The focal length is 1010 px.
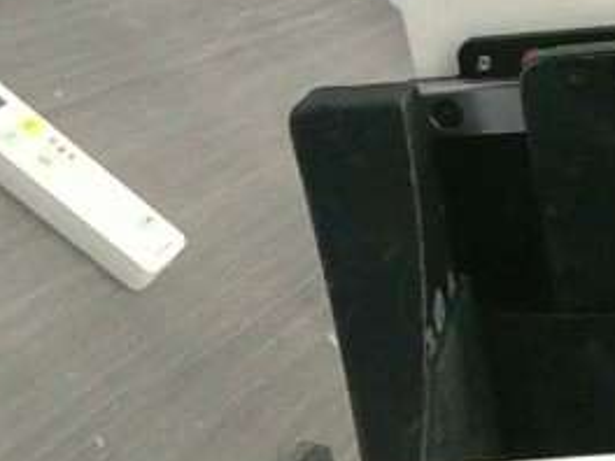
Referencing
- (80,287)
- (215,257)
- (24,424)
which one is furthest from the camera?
(215,257)

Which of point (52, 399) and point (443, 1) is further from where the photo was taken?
point (52, 399)

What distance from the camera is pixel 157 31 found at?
26.77 inches

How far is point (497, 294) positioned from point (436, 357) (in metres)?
0.029

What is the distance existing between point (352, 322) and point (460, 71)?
0.051m

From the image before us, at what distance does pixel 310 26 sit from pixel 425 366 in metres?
0.638

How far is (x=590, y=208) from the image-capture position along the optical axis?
0.174 meters

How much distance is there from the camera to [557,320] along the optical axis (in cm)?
18.7

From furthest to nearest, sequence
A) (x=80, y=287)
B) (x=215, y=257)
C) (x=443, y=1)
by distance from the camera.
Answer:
(x=215, y=257) > (x=80, y=287) > (x=443, y=1)

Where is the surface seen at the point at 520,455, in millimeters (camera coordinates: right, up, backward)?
(44, -47, -203)

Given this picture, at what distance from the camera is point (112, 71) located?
0.632 meters

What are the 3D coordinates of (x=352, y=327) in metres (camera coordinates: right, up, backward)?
(0.008, -0.017, -0.179)

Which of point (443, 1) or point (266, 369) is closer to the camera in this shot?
point (443, 1)

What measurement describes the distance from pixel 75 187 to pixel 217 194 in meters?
0.101

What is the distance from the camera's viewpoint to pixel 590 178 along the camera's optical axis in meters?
0.172

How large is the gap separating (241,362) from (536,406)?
352 mm

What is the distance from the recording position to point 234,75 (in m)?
0.694

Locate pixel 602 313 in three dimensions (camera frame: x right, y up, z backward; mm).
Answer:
(55, -15, -182)

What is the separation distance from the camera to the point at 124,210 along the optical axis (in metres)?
0.536

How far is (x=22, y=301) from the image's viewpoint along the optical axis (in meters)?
0.494

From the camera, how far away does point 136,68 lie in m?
0.644

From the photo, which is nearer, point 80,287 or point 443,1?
point 443,1

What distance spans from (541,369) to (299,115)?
0.218ft
